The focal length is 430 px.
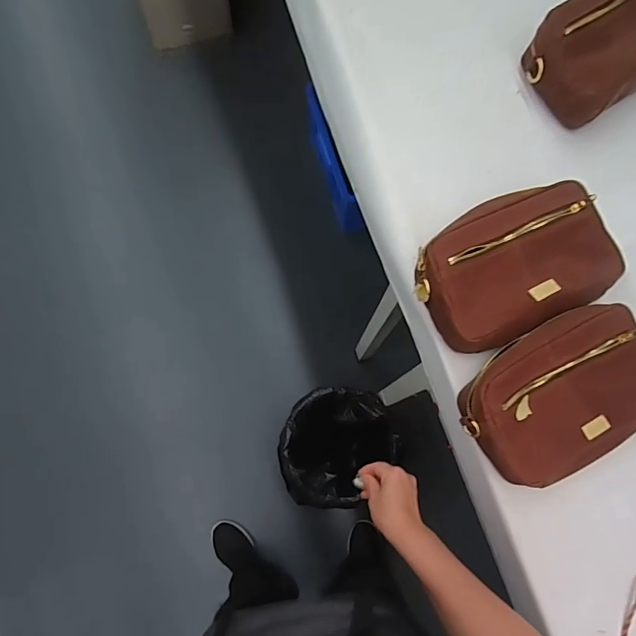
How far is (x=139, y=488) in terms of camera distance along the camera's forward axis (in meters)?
1.744

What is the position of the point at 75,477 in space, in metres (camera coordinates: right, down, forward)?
(-0.904, 0.606, 1.572)

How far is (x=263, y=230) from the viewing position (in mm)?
2039

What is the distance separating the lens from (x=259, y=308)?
2077 mm

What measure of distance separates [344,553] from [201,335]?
1228 mm

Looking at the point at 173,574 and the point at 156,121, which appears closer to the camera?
the point at 173,574

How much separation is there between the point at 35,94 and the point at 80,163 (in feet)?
0.997

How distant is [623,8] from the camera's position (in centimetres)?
54.4

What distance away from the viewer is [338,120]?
62.3cm

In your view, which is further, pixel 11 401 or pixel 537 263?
pixel 11 401

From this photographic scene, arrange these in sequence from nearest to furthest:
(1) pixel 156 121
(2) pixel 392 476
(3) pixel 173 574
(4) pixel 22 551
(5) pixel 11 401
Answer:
(2) pixel 392 476, (4) pixel 22 551, (5) pixel 11 401, (3) pixel 173 574, (1) pixel 156 121

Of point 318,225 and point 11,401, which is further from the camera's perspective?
point 318,225

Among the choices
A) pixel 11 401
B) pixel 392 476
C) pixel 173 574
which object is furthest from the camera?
pixel 173 574

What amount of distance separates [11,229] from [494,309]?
1.936m

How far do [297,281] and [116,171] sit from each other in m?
0.883

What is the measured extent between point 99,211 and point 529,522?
2.019 metres

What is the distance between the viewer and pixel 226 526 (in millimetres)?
1162

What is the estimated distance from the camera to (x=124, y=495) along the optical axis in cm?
169.2

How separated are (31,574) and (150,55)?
183.2 centimetres

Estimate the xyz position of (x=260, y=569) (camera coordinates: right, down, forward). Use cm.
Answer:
(-15.4, 67.6, 106.2)

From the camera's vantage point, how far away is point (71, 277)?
182.4 centimetres

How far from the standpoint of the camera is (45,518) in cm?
143.2

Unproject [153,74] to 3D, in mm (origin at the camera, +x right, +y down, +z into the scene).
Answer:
(-596, -860, 1794)
